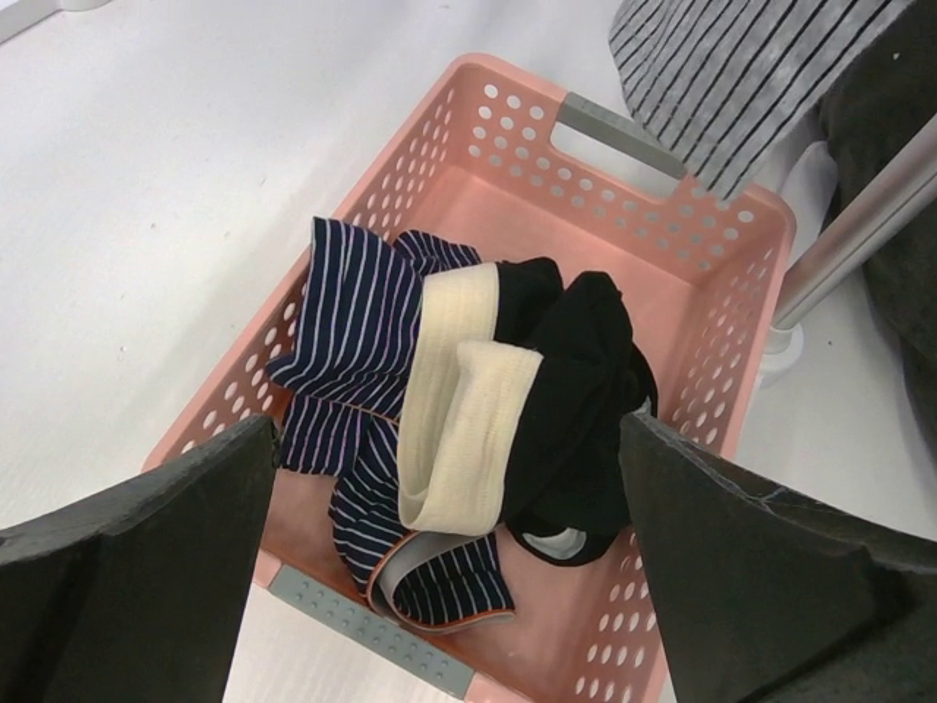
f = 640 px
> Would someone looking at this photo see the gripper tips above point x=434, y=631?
Yes.
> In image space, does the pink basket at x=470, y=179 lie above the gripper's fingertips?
Yes.
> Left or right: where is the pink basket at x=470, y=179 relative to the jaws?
I'd say right.
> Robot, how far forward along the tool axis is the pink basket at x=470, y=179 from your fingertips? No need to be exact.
Estimated 27 cm.
